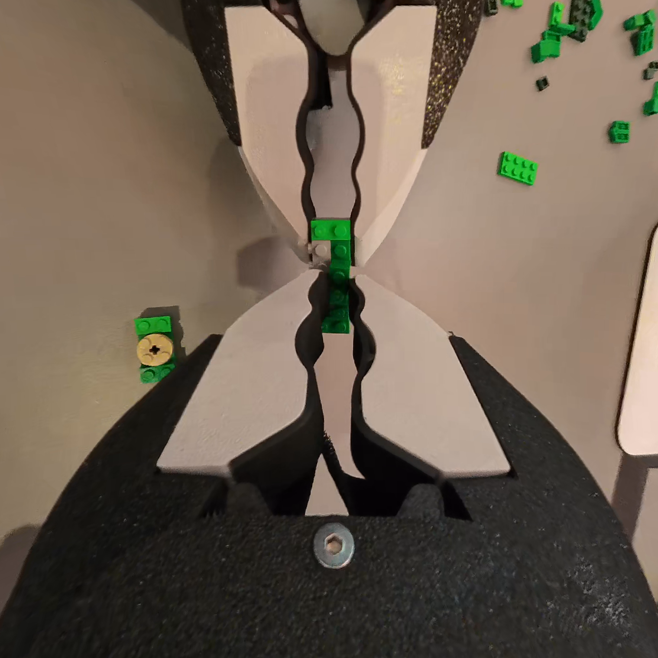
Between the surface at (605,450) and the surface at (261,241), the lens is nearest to the surface at (261,241).
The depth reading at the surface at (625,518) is 0.350 metres.
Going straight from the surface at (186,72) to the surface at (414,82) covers 0.131 metres.
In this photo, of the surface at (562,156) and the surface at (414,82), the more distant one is the surface at (562,156).
